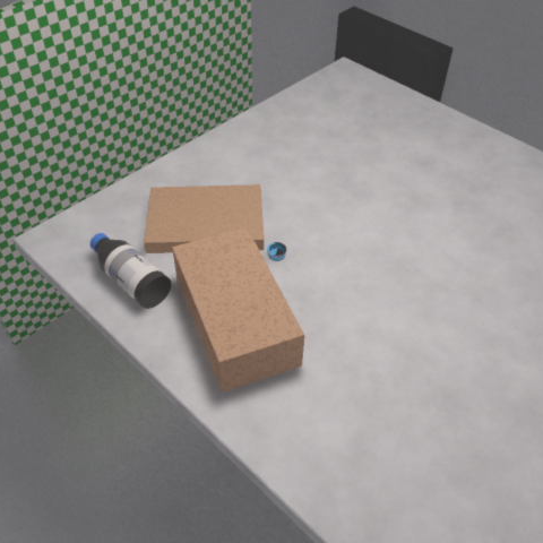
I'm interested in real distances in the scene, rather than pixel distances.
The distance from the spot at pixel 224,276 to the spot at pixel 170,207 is 22.5 cm.
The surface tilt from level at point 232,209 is 0°.
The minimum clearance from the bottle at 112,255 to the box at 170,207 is 2.3 cm.
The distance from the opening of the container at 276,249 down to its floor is 1.1 cm.
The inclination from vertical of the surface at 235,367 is 0°.
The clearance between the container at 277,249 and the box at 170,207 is 0.7 cm.
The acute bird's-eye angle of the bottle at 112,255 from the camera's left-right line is 45°.
